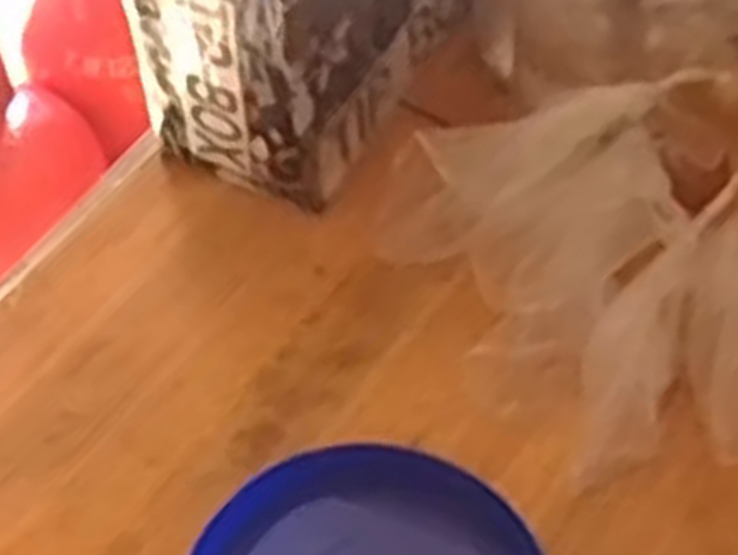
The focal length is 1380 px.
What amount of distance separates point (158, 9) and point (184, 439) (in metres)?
0.215

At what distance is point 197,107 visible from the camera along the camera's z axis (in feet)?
2.381

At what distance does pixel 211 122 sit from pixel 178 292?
0.305ft

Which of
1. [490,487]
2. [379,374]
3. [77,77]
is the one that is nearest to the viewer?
[490,487]

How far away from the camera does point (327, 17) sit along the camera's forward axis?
683 mm

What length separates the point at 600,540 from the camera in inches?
25.28

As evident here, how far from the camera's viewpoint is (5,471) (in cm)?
67.7

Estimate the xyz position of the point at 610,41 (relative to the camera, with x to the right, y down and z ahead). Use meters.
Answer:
(0.128, -0.125, 0.739)

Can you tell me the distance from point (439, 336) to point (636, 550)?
0.147 metres

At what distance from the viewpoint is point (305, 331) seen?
2.373 ft

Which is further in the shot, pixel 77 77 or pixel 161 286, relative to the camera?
pixel 77 77

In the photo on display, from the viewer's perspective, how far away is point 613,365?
672 mm

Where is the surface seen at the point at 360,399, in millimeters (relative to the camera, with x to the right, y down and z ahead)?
(-5, 62, 702)

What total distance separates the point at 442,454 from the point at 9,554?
0.695 feet

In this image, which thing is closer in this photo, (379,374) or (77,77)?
(379,374)

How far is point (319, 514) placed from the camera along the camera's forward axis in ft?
2.074

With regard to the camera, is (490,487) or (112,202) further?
(112,202)

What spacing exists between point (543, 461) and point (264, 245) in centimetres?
19.9

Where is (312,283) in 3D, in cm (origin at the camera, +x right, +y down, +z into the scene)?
(-3.1, 0.3, 74.7)

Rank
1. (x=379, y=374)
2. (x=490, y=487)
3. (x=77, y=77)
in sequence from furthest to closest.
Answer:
(x=77, y=77) → (x=379, y=374) → (x=490, y=487)

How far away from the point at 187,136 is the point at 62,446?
182 mm

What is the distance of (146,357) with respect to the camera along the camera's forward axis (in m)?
0.715

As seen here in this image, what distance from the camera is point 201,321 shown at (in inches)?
28.67
